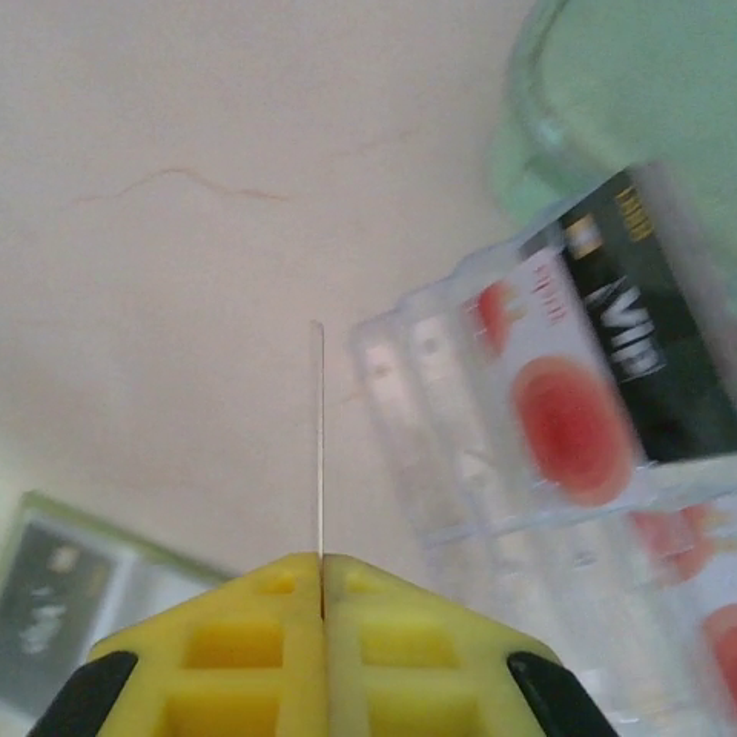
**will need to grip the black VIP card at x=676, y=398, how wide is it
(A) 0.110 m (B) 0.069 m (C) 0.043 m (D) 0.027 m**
(D)

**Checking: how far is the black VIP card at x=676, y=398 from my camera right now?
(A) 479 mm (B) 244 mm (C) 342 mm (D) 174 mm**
(D)

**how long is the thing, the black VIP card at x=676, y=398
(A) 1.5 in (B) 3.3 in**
(B)

